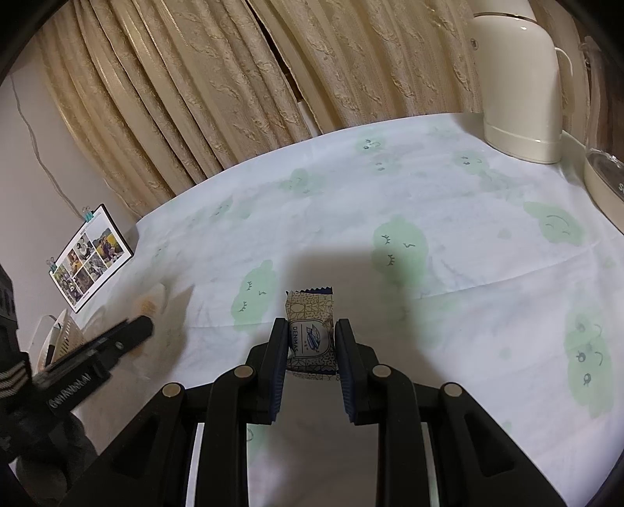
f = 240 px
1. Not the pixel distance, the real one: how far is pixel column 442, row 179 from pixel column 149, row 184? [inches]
42.5 inches
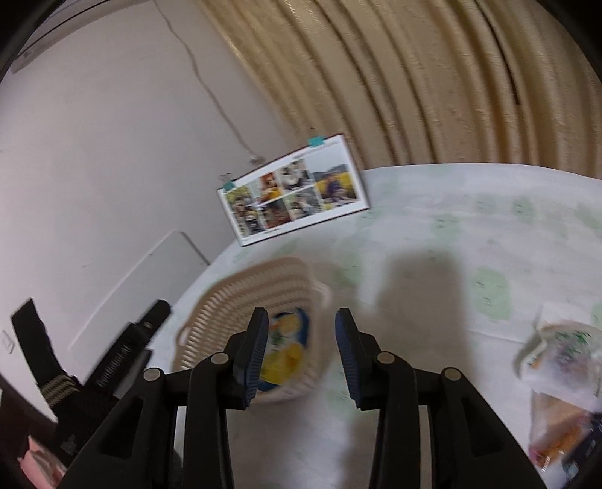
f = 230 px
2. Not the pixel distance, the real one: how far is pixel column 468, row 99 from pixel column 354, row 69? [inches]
16.3 inches
